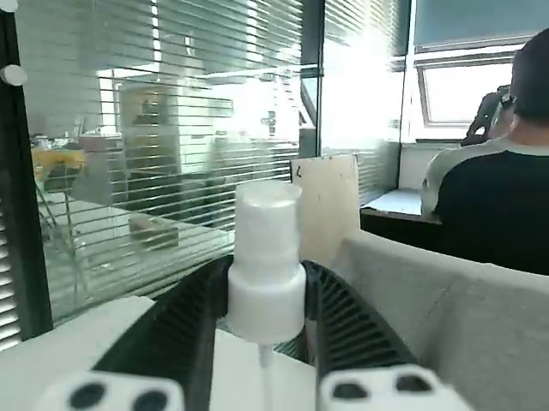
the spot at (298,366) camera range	587 millimeters.
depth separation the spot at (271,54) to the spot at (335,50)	263 millimeters.
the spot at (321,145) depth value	1375 millimeters.
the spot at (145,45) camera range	798 millimeters.
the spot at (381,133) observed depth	1744 millimeters.
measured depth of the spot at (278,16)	1115 millimeters.
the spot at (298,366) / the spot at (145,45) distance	683 millimeters.
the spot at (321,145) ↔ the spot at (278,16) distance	445 millimeters.
